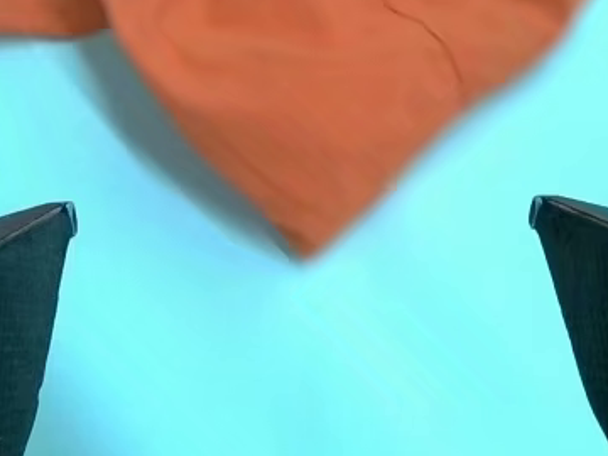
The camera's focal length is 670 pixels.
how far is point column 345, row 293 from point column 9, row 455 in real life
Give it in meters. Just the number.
0.144

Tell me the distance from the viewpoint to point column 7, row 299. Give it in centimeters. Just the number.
7.8

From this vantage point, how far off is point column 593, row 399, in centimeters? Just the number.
9.1

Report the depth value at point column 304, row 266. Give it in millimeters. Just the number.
217

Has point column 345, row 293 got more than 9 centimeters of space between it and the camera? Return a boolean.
true

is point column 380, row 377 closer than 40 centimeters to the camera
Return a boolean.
true

